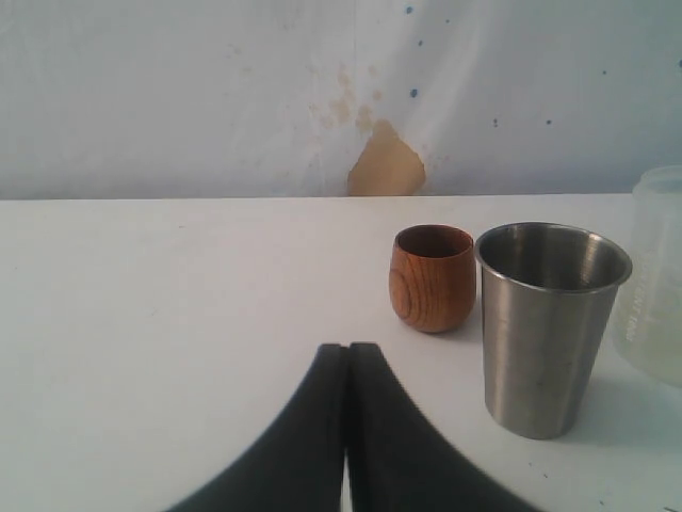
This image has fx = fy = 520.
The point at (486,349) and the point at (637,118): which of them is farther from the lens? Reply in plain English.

As for the point at (486,349) and the point at (637,118), the farther away is the point at (637,118).

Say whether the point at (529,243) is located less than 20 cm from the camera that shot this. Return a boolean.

False

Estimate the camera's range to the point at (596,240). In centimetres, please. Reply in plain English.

Judging by eye, the point at (596,240) is 33.2 cm from the camera.

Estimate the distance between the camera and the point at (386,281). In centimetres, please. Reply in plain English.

The point at (386,281) lies at roughly 52.5 cm from the camera.

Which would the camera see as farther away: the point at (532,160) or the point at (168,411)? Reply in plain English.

In terms of distance to the camera, between the point at (532,160) and the point at (168,411) the larger belongs to the point at (532,160).

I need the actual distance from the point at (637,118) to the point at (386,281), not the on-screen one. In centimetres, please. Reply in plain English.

The segment joining the point at (637,118) and the point at (386,281) has a length of 43.0 cm.

